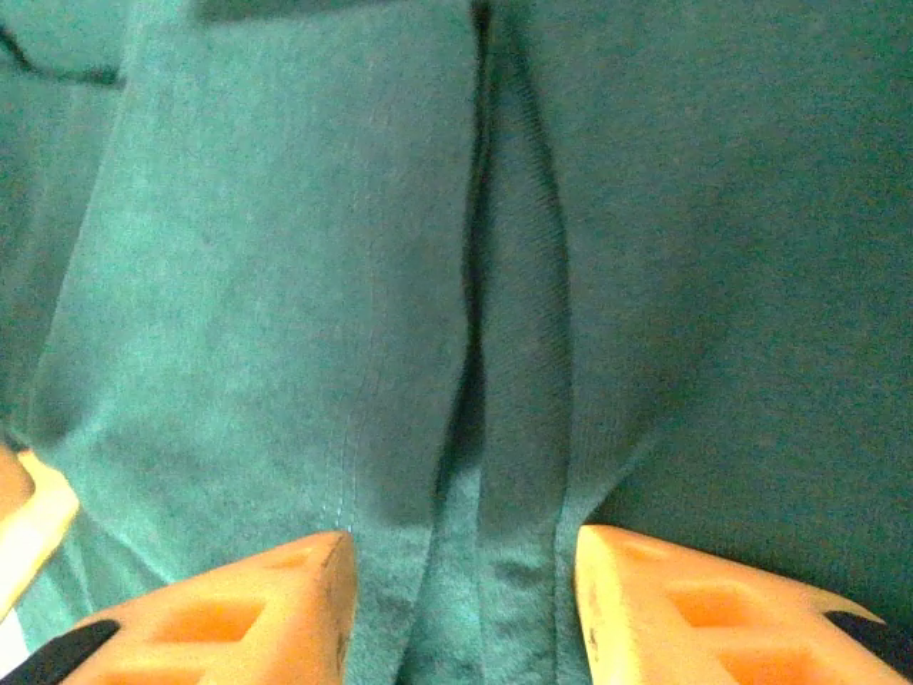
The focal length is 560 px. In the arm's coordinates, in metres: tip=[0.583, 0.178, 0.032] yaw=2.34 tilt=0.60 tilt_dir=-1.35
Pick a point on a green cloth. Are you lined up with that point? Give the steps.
Green cloth: at (286, 286)
Spot straight below the gripper: (467, 554)
Error right in the picture ~ -0.040 m
Error up in the picture ~ 0.045 m
Picture right, in the arm's axes = (cos(yaw), sin(yaw)) = (cos(2.34), sin(2.34)) = (-0.696, 0.718)
Picture up, in the arm's axes = (-sin(yaw), cos(yaw)) = (-0.718, -0.696)
Move = error right * picture right + error up * picture up = -0.040 * (-0.696, 0.718) + 0.045 * (-0.718, -0.696) = (-0.004, -0.060) m
Goal = tip + move = (0.583, 0.178) + (-0.004, -0.060) = (0.579, 0.118) m
Distance to move = sqrt((-0.004)**2 + (-0.060)**2) = 0.060 m
Lined up (within 0.02 m)? 0.060 >= 0.02, so no
